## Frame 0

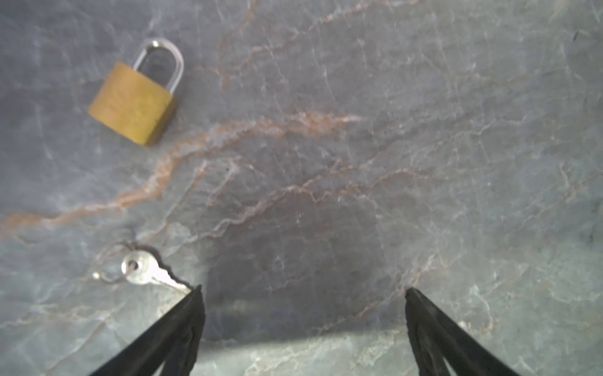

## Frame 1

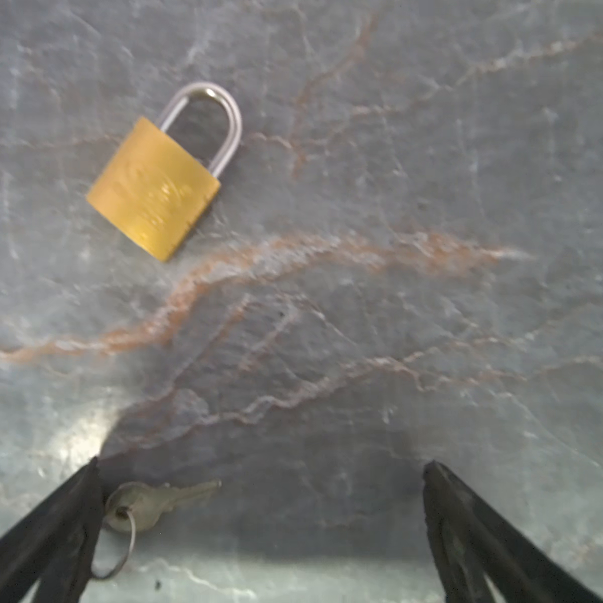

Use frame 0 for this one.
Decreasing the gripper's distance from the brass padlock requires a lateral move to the left.
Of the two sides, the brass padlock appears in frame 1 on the left.
